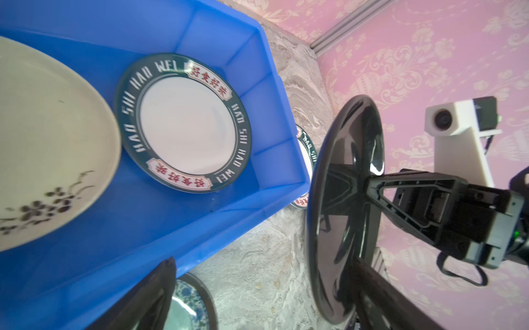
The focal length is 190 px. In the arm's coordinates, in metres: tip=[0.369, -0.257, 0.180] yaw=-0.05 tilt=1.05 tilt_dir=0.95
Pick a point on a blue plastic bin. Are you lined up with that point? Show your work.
Blue plastic bin: pixel (65, 275)
Where the gripper would land if lowered vertically: (199, 258)
Gap right in the picture ≈ -0.071 m
Gap up in the picture ≈ -0.013 m
Picture right, in the arm's axes = (cos(yaw), sin(yaw)) = (cos(-0.05), sin(-0.05)) = (0.999, -0.050)
Picture up, in the arm's axes = (-sin(yaw), cos(yaw)) = (0.050, 0.999)
Move = gap right * picture right + gap up * picture up = -0.071 * (0.999, -0.050) + (-0.013) * (0.050, 0.999) = (-0.072, -0.009) m
New position = tip + move = (0.369, -0.257) + (-0.072, -0.009) = (0.297, -0.266) m
Length of the move = sqrt((-0.072)^2 + (-0.009)^2) = 0.073 m
Lined up (within 0.02 m)? 0.073 >= 0.02, so no
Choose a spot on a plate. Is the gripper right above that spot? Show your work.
Plate: pixel (180, 112)
Where the gripper would land if lowered vertically: (199, 258)
Gap right in the picture ≈ -0.008 m
Gap up in the picture ≈ 0.155 m
Picture right, in the arm's axes = (cos(yaw), sin(yaw)) = (cos(-0.05), sin(-0.05)) = (0.999, -0.050)
Picture up, in the arm's axes = (-sin(yaw), cos(yaw)) = (0.050, 0.999)
Move = gap right * picture right + gap up * picture up = -0.008 * (0.999, -0.050) + 0.155 * (0.050, 0.999) = (0.000, 0.155) m
New position = tip + move = (0.369, -0.257) + (0.000, 0.155) = (0.369, -0.102) m
Length of the move = sqrt(0.000^2 + 0.155^2) = 0.155 m
Lined up (within 0.02 m)? 0.155 >= 0.02, so no
